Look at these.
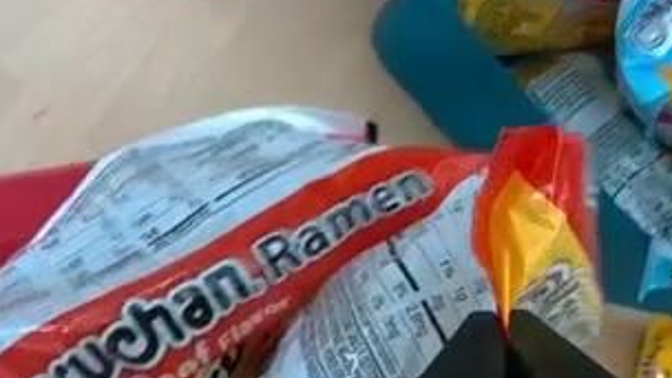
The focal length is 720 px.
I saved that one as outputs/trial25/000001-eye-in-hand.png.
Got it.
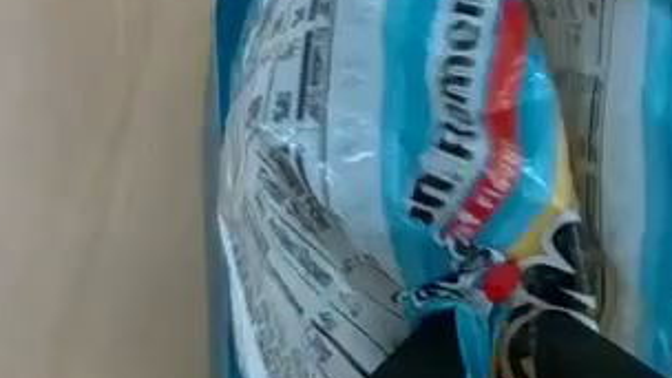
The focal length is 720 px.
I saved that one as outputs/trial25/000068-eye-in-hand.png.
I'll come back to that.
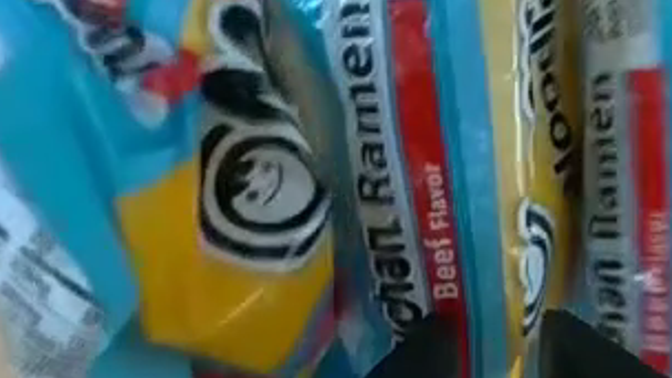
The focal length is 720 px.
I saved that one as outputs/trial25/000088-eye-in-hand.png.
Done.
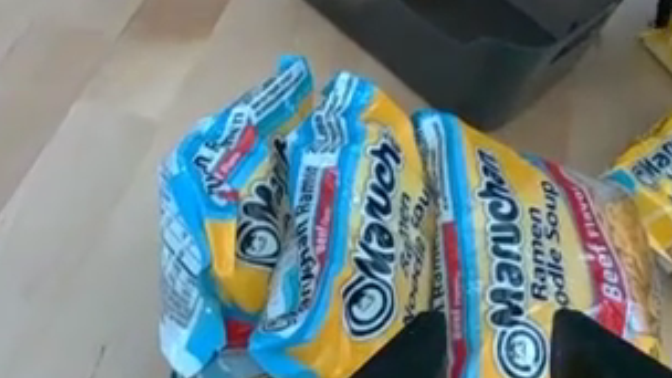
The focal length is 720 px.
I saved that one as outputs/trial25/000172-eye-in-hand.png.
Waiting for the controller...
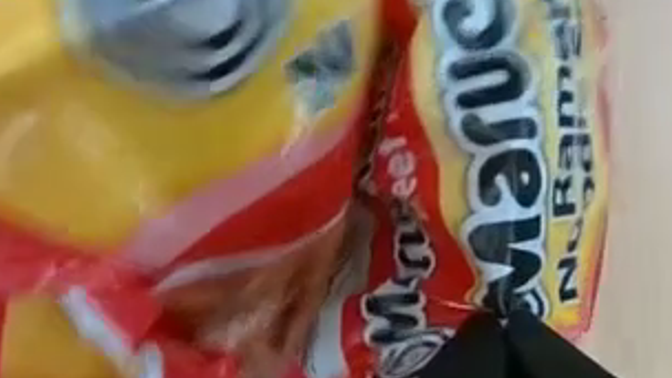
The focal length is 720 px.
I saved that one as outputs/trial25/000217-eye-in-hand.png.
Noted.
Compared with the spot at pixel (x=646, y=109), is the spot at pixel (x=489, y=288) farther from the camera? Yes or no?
No

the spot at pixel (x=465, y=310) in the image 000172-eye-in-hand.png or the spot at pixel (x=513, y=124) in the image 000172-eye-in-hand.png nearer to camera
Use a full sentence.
Of the spot at pixel (x=465, y=310) in the image 000172-eye-in-hand.png and the spot at pixel (x=513, y=124) in the image 000172-eye-in-hand.png, the one in front from the camera's view is the spot at pixel (x=465, y=310) in the image 000172-eye-in-hand.png.

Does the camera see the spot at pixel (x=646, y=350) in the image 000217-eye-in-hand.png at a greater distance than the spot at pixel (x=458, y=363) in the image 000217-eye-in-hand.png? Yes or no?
Yes

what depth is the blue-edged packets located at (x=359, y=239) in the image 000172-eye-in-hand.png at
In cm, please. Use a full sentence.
The camera sees the blue-edged packets located at (x=359, y=239) in the image 000172-eye-in-hand.png at a depth of 22.5 cm.

